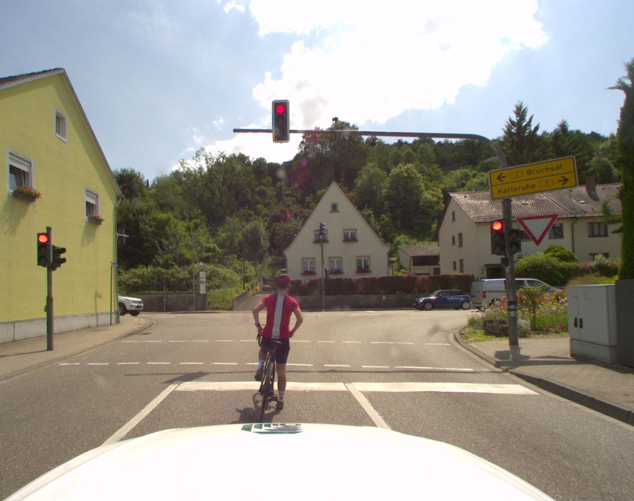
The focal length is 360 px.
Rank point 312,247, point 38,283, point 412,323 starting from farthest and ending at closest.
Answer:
point 312,247 > point 412,323 > point 38,283

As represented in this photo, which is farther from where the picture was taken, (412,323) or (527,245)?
(527,245)

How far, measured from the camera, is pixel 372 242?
117ft

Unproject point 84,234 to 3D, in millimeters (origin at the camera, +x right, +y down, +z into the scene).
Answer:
(-9511, -677, 13785)

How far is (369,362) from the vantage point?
7.29m

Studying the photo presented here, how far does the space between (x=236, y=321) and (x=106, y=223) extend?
24.3 feet

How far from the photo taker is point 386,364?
23.2ft

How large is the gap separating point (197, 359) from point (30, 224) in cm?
827

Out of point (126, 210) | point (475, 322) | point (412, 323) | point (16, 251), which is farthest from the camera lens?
point (126, 210)

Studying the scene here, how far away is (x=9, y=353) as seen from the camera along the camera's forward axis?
315 inches

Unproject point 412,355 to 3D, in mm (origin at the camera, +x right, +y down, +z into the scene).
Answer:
(2005, 2268, 8081)

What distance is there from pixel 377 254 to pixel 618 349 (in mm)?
28845

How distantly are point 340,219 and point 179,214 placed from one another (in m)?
40.1

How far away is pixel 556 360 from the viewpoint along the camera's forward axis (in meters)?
7.30

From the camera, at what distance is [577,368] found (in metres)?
6.58

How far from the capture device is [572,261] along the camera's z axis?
3024cm

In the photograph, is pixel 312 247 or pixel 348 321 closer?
pixel 348 321

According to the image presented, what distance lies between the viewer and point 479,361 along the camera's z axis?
7718 mm

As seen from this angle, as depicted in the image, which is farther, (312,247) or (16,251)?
(312,247)

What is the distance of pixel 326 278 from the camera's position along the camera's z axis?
29.3m

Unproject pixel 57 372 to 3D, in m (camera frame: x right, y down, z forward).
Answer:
(-5.09, 2.34, 6.32)

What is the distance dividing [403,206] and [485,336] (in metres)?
69.7

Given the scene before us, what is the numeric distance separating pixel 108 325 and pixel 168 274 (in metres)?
18.4
